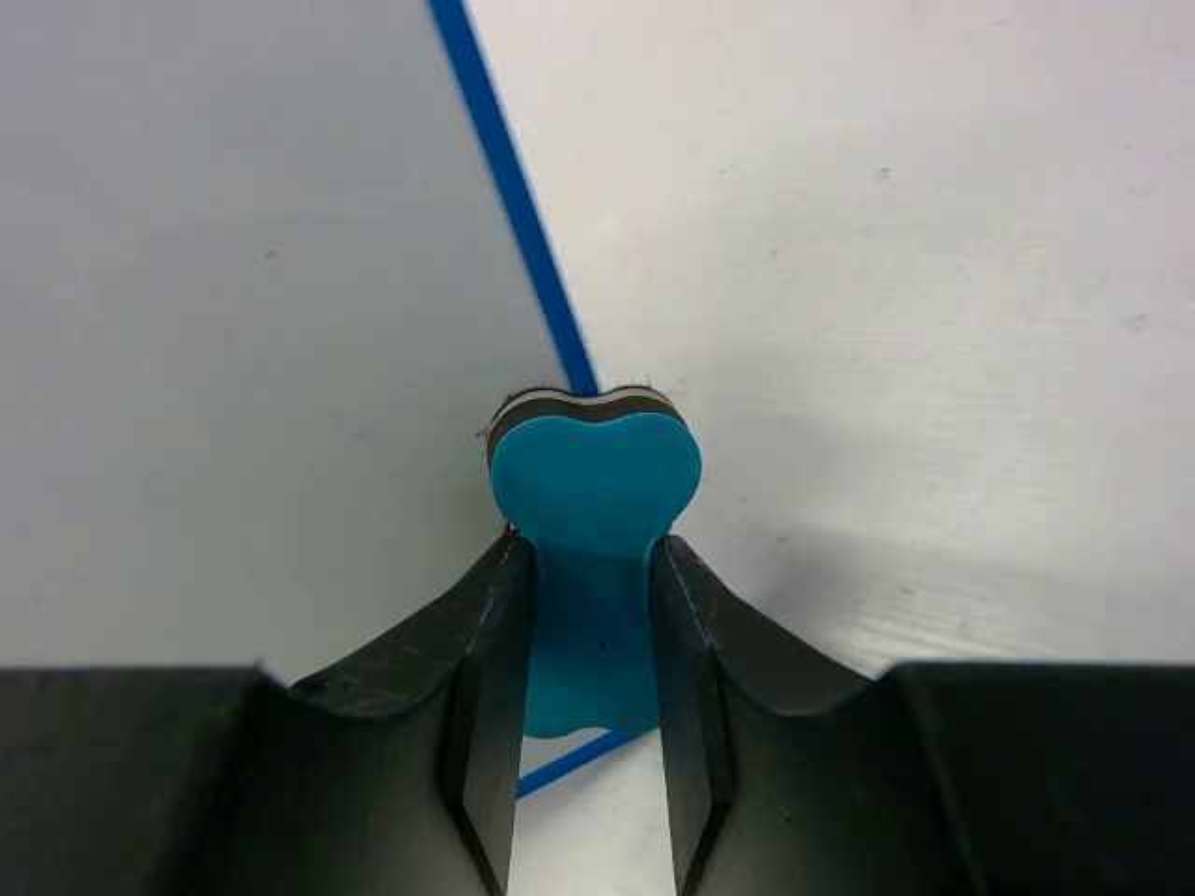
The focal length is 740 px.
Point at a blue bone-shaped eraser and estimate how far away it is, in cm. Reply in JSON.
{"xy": [594, 476], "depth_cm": 13.4}
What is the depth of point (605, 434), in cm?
13.1
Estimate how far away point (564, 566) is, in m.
0.14
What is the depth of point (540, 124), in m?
0.32
